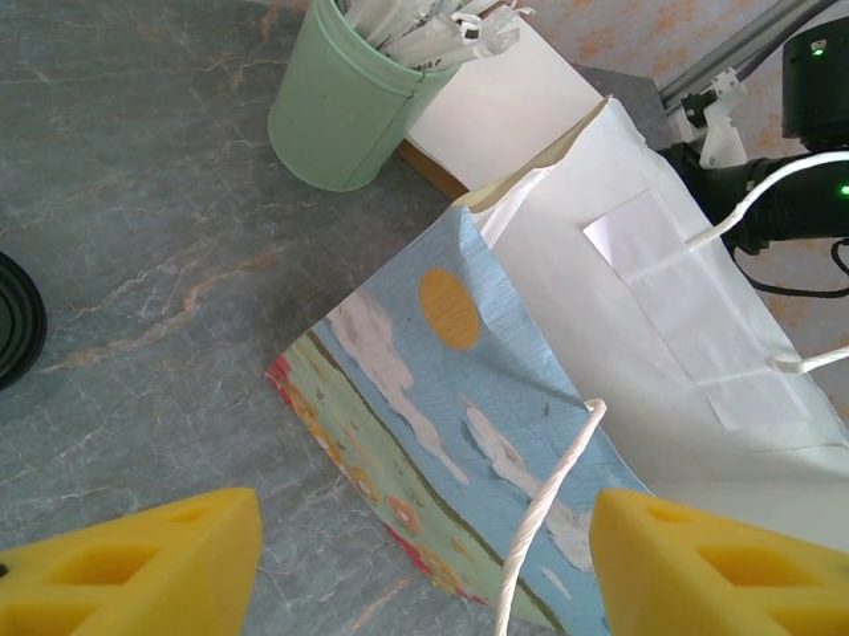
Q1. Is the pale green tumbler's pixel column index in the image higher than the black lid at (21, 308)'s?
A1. Yes

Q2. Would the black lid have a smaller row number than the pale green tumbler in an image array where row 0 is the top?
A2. No

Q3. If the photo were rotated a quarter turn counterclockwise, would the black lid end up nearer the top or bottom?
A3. Bottom

